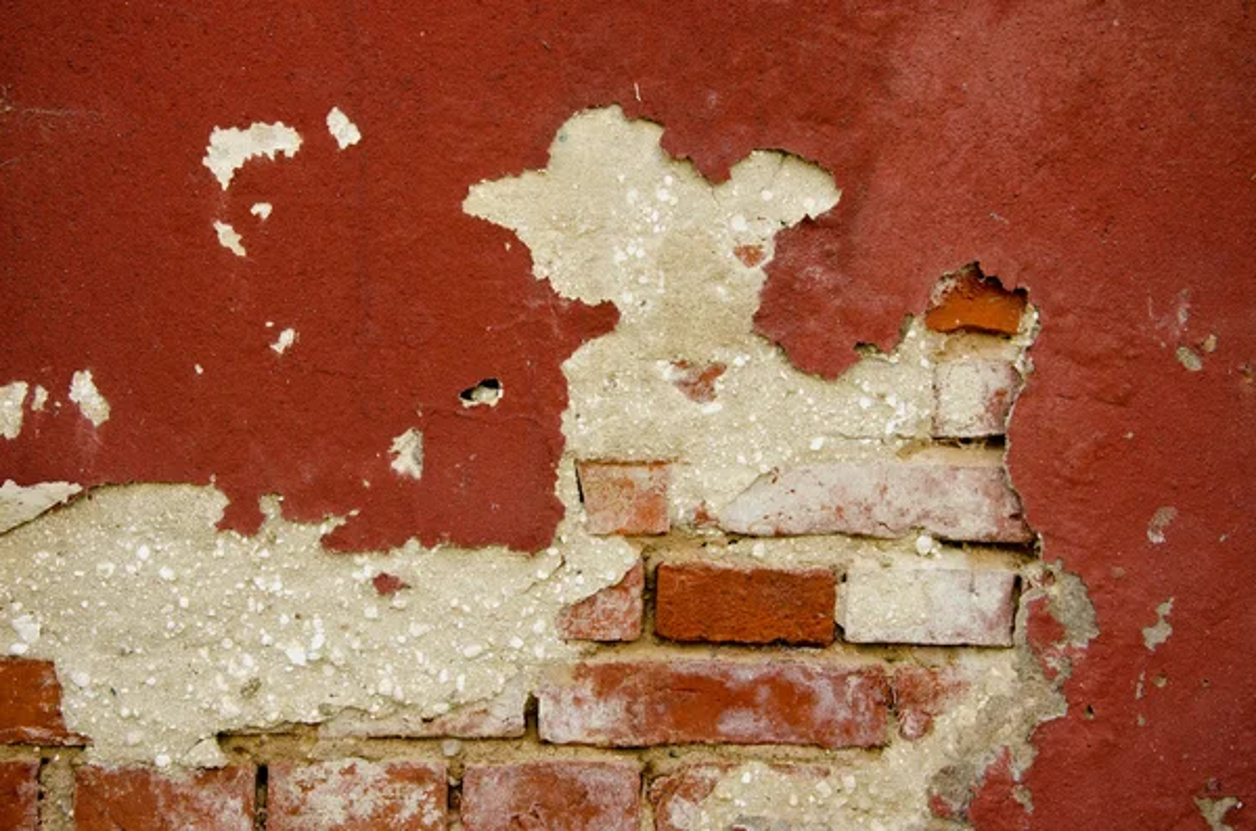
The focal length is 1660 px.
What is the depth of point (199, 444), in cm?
105.5
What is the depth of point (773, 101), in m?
1.035
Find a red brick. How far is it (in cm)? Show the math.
Position in the image: (714, 706)
Edges: (543, 706), (886, 706)
Apparent span = 886 - 543 = 343 px
Actual span ~ 22.4 cm
Depth = focal length * actual span / apparent span = 1660 * 22.4 / 343 = 108.4 cm
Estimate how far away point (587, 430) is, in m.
1.063
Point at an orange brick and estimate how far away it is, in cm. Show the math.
Position in the image: (744, 603)
Edges: (656, 599), (832, 608)
Apparent span = sqrt((832 - 656)**2 + (608 - 599)**2) = 176 px
Actual span ~ 11.4 cm
Depth = focal length * actual span / apparent span = 1660 * 11.4 / 176 = 107.5 cm
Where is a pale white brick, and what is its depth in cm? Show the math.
Position in the image: (882, 503)
Edges: (731, 503), (1020, 505)
Apparent span = sqrt((1020 - 731)**2 + (505 - 503)**2) = 289 px
Actual span ~ 18.7 cm
Depth = focal length * actual span / apparent span = 1660 * 18.7 / 289 = 107.4 cm
